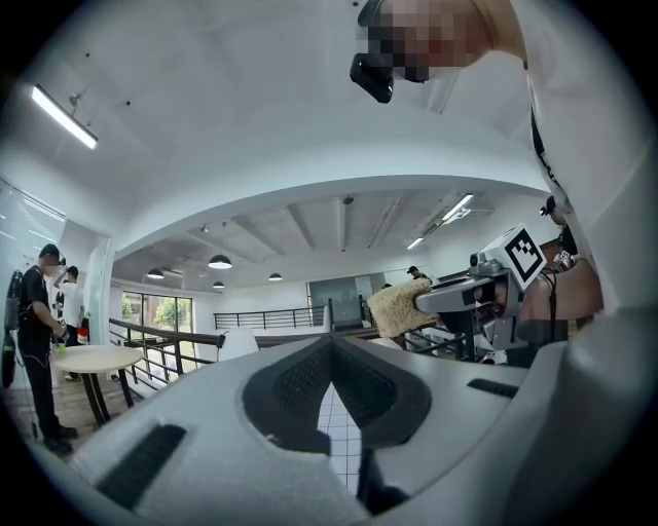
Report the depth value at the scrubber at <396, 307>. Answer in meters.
0.20 meters.
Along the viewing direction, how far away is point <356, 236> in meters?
5.88 meters.
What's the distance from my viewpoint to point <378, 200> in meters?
4.02 meters.
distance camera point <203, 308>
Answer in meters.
5.79 meters.
